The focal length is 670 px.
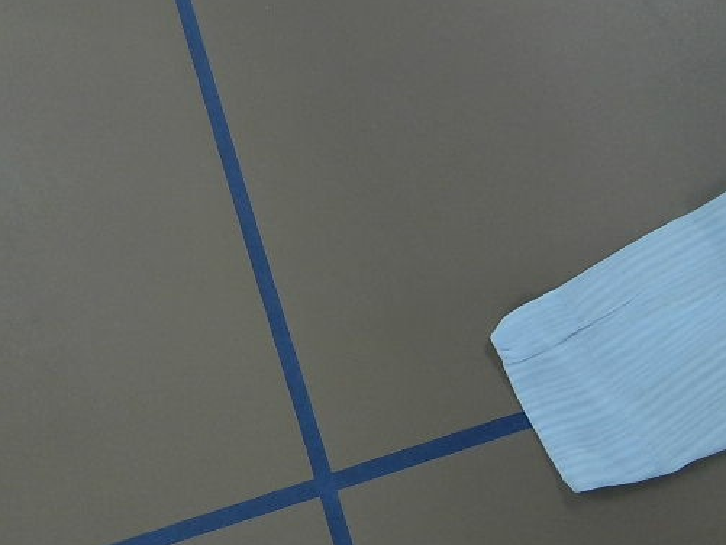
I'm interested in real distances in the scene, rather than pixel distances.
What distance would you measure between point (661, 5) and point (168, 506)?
0.415 m

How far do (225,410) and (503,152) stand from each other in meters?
0.221

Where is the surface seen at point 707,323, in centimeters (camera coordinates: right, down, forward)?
(18.8, 2.8, 37.2)

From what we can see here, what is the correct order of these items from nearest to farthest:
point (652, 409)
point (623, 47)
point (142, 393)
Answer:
point (652, 409) < point (142, 393) < point (623, 47)

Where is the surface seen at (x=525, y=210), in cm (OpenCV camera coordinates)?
(9.4, -3.6, 39.4)

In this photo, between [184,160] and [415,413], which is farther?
[184,160]

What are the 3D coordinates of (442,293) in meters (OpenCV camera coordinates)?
(0.046, 0.012, 0.388)

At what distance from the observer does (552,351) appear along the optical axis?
371 mm

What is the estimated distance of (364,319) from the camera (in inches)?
15.25

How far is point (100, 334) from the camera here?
15.58 inches

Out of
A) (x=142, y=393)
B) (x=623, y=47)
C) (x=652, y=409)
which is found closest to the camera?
(x=652, y=409)

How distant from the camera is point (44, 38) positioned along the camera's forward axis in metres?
0.440

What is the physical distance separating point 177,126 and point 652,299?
11.79 inches

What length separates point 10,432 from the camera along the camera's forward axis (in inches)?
15.24

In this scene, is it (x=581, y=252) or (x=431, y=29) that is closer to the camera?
(x=581, y=252)

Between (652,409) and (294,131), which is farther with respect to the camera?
(294,131)

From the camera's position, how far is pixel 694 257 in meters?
0.380

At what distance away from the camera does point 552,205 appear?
15.52 inches

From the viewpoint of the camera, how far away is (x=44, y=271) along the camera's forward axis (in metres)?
0.406

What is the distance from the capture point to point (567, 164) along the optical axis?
39.8 centimetres

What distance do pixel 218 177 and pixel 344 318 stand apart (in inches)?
4.61

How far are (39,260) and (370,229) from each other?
0.665 ft

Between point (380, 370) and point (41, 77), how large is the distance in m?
0.290
